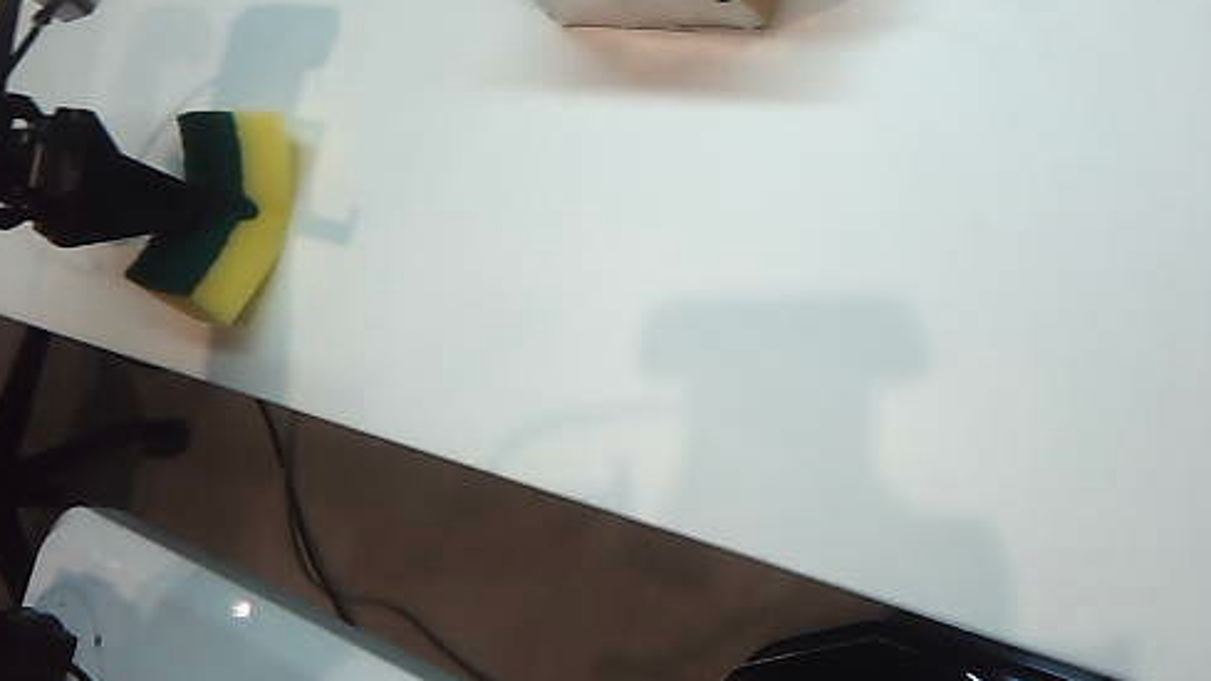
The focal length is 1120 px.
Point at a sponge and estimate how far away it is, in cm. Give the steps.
Position in the image: (209, 268)
Edges: (187, 311), (254, 112)
Size in the image = sqrt((254 - 187)^2 + (311 - 112)^2) = 210 px
Physical size: about 10.1 cm
Distance from the camera = focal length * physical size / size in the image = 1120 * 10.1 / 210 = 53.9 cm
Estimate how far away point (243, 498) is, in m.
1.772
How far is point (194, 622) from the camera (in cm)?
52.5
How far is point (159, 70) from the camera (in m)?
0.623
